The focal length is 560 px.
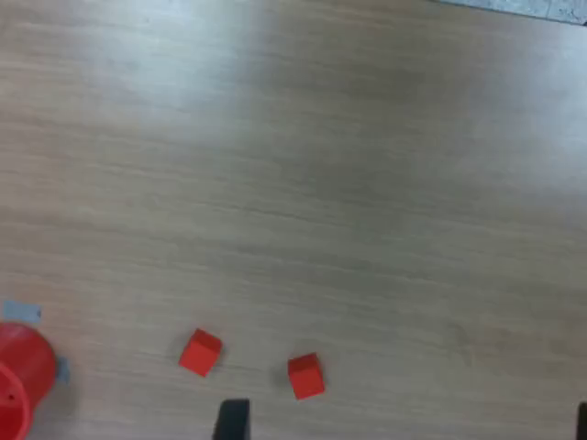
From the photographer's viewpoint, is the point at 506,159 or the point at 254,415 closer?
the point at 506,159

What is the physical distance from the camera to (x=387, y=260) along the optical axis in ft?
1.57

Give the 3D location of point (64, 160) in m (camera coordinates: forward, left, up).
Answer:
(0.457, 0.184, 0.049)

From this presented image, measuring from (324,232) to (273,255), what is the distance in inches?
1.86

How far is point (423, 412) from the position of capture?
51.2cm

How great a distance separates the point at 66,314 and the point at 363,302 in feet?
0.84

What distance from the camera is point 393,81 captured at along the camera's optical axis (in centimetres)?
44.6

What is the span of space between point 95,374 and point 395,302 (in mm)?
272

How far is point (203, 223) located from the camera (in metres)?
0.47

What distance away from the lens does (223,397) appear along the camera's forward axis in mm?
507

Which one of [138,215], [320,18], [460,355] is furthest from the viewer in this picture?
[460,355]

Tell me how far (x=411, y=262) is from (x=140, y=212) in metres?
0.23

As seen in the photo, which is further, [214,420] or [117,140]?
[214,420]

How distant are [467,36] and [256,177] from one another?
199mm

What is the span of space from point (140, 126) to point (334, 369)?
0.878 feet

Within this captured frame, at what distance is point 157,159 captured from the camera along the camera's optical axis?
457 mm

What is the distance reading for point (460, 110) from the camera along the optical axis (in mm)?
452

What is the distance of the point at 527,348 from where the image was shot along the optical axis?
1.637 feet

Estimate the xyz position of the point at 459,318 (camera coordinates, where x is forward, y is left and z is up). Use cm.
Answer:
(49.2, -14.5, -8.5)

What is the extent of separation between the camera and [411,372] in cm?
50.3

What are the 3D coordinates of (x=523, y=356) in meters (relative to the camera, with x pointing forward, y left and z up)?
(0.500, -0.204, -0.119)

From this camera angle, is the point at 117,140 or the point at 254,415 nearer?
the point at 117,140

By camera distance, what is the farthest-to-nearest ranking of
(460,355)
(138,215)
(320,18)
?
(460,355), (138,215), (320,18)
